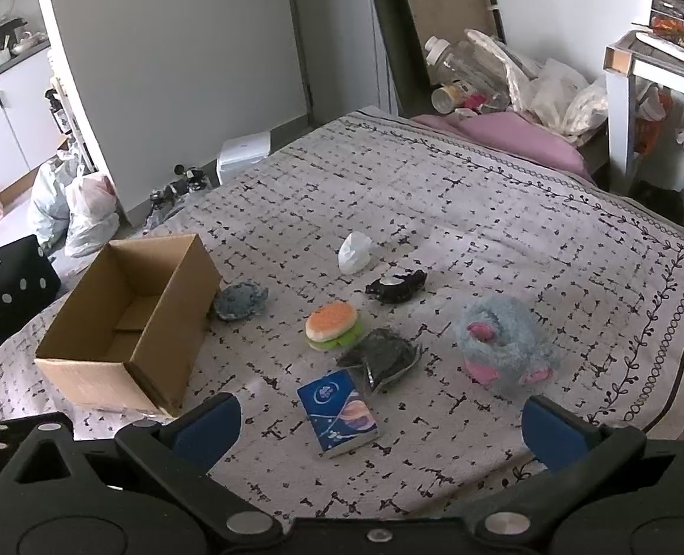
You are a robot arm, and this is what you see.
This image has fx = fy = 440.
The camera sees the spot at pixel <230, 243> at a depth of 25 inches.
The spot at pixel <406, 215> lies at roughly 24 inches from the camera.
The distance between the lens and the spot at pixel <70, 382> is 16 inches.
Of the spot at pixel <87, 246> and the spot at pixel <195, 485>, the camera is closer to the spot at pixel <195, 485>.
